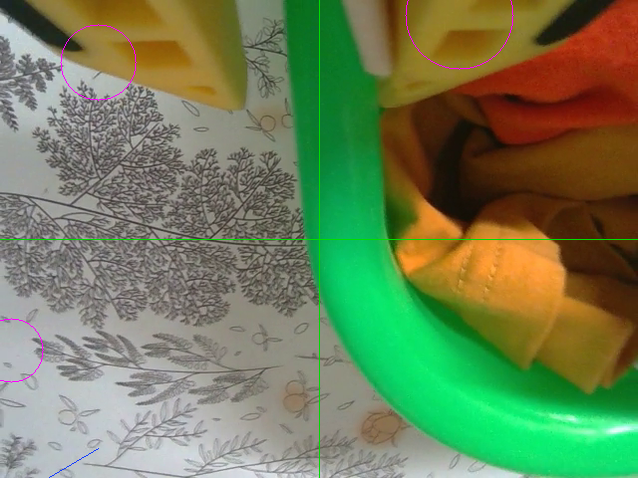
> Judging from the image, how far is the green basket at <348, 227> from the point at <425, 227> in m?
0.031 meters
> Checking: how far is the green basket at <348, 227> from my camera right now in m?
0.086 meters
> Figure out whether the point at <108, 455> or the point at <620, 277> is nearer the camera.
the point at <620, 277>
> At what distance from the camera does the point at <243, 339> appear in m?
0.180 meters
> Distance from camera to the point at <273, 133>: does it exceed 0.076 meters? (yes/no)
yes
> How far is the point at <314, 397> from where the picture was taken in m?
0.186 meters
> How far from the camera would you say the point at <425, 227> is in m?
0.107 meters
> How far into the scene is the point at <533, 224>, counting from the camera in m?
0.117 meters
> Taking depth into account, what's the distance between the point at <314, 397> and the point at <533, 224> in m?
0.126 meters
